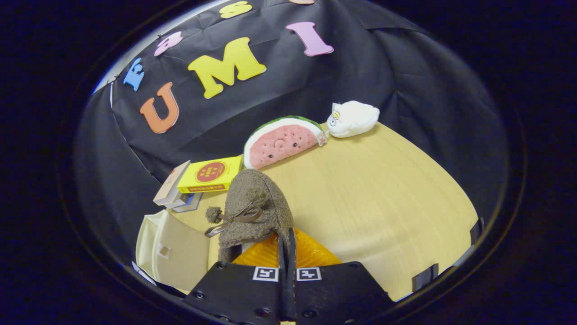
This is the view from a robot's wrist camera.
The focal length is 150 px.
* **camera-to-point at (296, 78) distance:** 61 cm
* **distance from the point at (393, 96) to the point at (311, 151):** 73 cm
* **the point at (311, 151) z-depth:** 53 cm
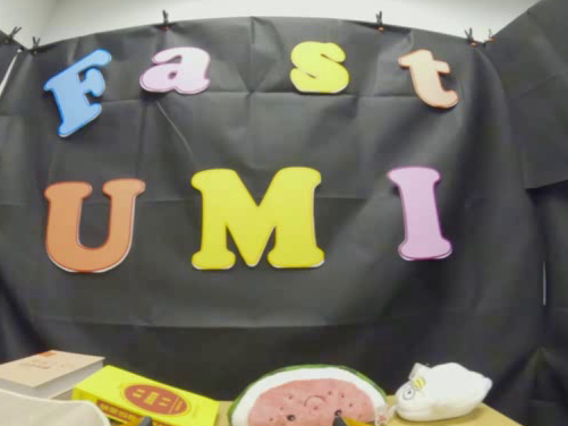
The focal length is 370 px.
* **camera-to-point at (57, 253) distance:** 92 cm
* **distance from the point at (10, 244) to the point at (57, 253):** 17 cm
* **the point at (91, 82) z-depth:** 108 cm
